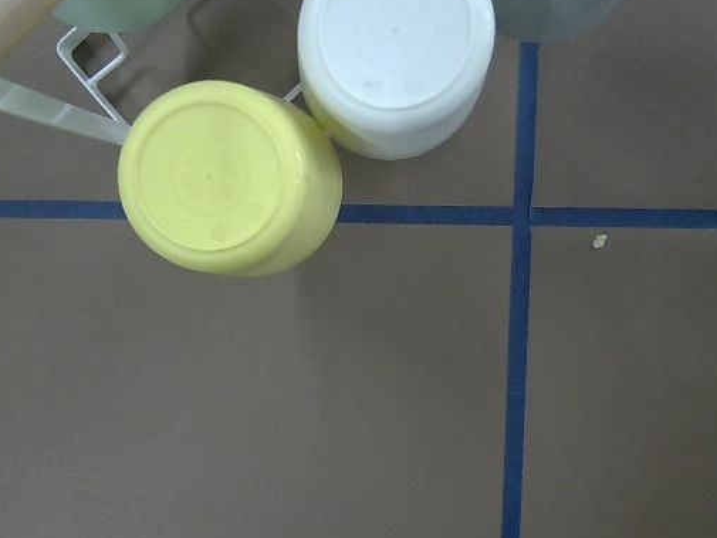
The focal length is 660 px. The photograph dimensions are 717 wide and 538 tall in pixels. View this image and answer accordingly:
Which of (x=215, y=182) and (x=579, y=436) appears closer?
(x=215, y=182)

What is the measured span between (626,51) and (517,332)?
154 mm

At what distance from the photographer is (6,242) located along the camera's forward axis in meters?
0.35

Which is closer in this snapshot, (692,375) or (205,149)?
(205,149)

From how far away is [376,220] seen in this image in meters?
0.35

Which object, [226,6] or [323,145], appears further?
[226,6]

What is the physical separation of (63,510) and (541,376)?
0.891 ft

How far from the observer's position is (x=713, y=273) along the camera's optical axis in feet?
1.14

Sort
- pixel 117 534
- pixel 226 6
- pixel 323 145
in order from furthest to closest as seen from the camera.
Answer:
pixel 117 534, pixel 226 6, pixel 323 145

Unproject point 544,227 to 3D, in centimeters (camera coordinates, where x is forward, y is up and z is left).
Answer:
(34.6, 2.1, -9.6)

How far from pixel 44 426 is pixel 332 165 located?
23.5cm

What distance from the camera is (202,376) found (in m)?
0.36

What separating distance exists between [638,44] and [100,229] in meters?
0.30

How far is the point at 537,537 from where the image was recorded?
0.36 m

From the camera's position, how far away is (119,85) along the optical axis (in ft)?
1.13

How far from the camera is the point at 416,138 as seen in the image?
0.715 ft

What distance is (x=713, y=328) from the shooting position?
1.141 ft

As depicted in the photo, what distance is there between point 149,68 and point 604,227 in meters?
0.25

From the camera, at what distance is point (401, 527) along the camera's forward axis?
0.36 meters

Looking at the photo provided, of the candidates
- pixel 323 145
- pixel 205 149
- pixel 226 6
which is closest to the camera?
pixel 205 149

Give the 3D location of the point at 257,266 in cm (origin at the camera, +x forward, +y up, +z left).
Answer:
(20.8, 0.1, 3.2)

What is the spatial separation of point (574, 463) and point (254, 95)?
0.871 ft

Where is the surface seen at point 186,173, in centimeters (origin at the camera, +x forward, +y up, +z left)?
(19.2, 2.8, 5.1)
